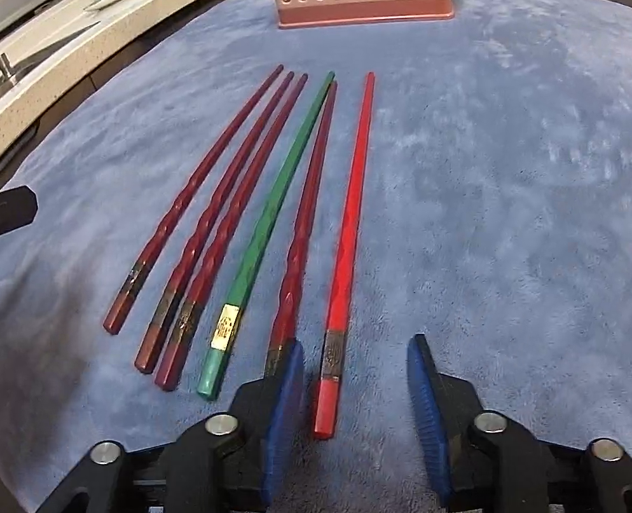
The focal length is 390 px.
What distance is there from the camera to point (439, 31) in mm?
300

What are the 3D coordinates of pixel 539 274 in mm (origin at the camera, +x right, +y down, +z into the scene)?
(91, 8, 142)

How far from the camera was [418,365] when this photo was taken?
0.107 m

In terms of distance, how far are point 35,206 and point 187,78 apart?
8.83 inches

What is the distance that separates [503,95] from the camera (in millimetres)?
221

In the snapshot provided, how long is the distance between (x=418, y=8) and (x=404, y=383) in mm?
349

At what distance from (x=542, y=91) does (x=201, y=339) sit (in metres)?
0.255

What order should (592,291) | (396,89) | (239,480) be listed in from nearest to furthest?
(239,480) < (592,291) < (396,89)

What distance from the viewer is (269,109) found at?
0.254 meters

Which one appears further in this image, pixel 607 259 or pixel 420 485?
pixel 607 259

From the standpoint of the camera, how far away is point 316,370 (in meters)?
0.141

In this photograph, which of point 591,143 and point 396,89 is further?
point 396,89

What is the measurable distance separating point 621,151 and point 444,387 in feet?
0.623

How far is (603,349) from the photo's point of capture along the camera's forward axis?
0.381 ft

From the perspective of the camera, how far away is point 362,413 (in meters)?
0.127

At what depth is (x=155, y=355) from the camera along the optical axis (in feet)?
0.512

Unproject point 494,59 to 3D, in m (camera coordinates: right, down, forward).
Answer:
(0.135, -0.153, 0.254)
